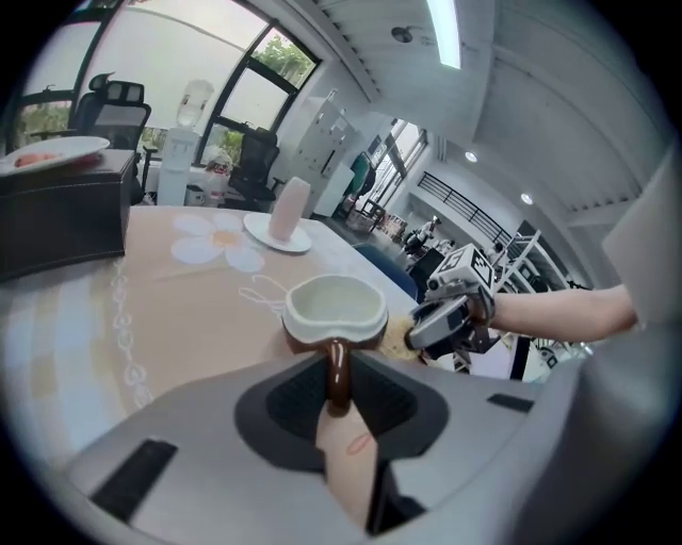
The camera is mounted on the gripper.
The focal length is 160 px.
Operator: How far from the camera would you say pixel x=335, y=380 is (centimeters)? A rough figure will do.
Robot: 10 cm
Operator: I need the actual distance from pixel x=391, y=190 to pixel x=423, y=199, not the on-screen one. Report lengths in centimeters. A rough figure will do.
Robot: 102 cm
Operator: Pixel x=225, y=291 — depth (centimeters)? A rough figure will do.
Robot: 17 cm
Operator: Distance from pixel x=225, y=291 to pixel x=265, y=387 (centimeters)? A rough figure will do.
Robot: 15 cm
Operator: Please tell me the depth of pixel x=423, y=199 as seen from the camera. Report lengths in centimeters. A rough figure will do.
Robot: 429 cm
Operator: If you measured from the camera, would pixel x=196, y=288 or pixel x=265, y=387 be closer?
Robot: Pixel x=265, y=387
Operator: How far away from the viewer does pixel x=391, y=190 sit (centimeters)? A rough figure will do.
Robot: 442 cm
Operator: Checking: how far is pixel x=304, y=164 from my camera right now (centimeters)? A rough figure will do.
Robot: 191 cm
